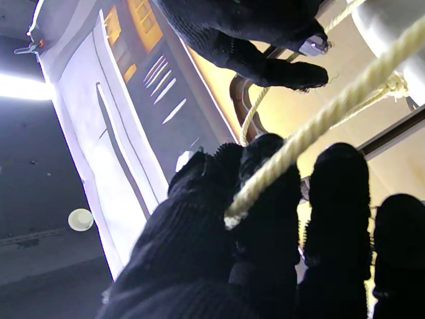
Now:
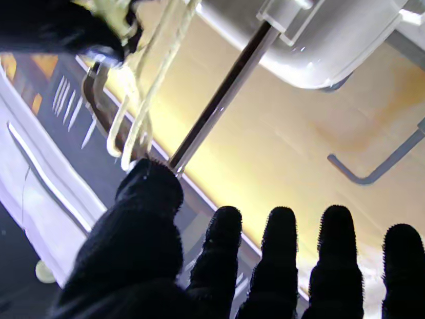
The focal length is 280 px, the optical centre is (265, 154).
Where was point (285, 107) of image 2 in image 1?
hidden
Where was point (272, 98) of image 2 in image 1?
[372, 127]
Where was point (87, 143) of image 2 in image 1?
[169, 121]
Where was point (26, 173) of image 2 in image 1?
[102, 133]
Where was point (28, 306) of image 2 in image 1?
[54, 248]
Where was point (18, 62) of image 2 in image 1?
[122, 30]
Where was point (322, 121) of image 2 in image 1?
[423, 164]
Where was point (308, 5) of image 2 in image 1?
out of view
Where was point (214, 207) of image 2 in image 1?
hidden
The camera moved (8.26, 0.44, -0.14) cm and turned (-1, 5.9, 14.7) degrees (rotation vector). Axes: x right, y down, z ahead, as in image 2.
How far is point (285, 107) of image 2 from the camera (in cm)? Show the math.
Match in image 1: hidden, so can't triangulate
Depth by eye ≈ 39.2 cm
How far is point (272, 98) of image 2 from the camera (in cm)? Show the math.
Match in image 1: (372, 127)
Lens distortion: small
With the camera's turn undone = (372, 127) rotated by (1, -5.9, -14.7) degrees = (330, 101)
Shift in x = 330 − 272 = 58 px
Pixels from centre = 330 − 265 = 65 px
Depth = (focal length × move right − pixels from centre × move ahead) / shift = (280 × 8.26 − 65 × (-0.14)) / 58 = (2312.8 − (-9.1)) / 58 = 2321.9 / 58 = 40.0 cm
